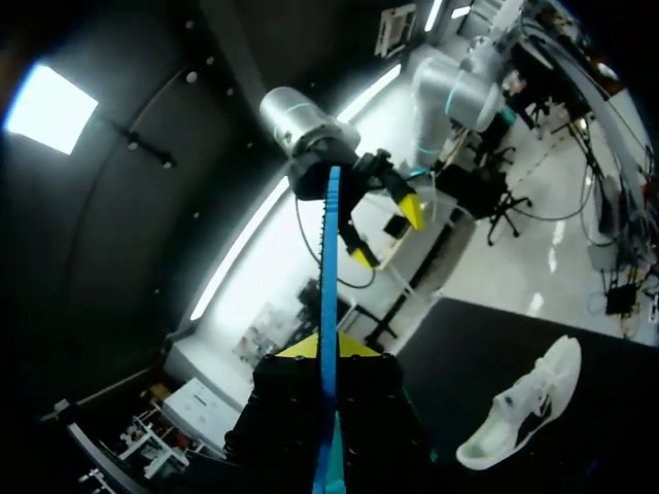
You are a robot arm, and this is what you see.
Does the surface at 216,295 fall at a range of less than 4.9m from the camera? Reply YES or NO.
YES.
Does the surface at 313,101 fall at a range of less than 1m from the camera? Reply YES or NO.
NO.
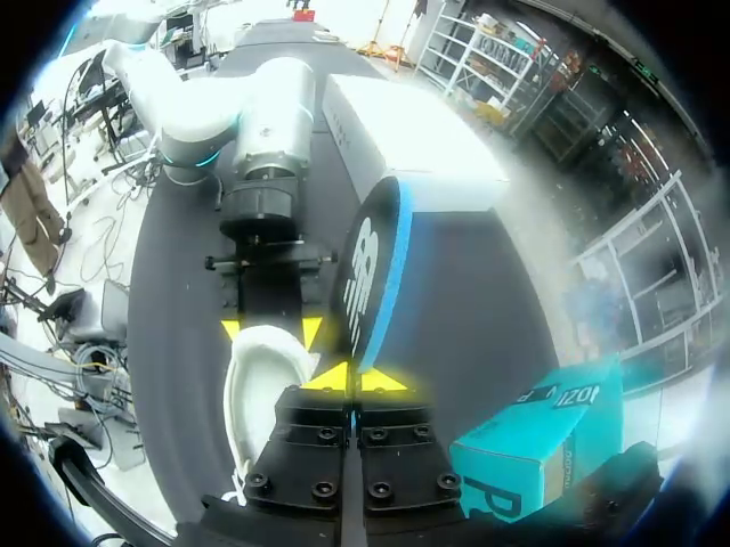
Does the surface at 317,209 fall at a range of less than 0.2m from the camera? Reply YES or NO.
NO.
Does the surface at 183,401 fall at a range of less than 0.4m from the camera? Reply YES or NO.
YES.
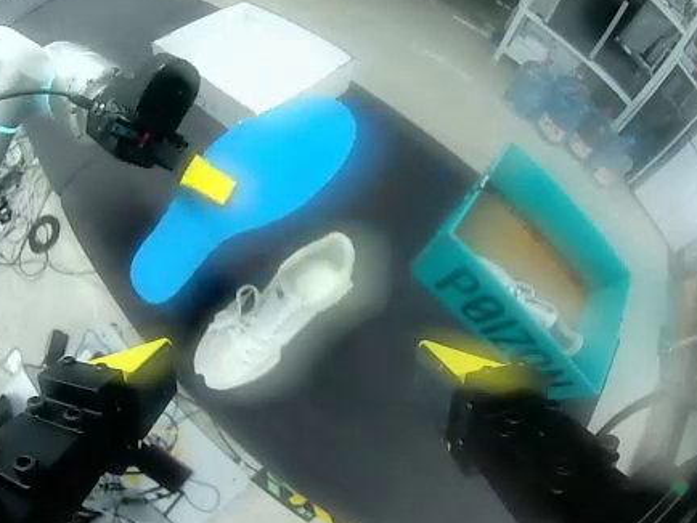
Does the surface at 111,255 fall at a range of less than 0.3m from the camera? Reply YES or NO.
NO.
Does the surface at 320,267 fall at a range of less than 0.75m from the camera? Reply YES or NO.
YES.
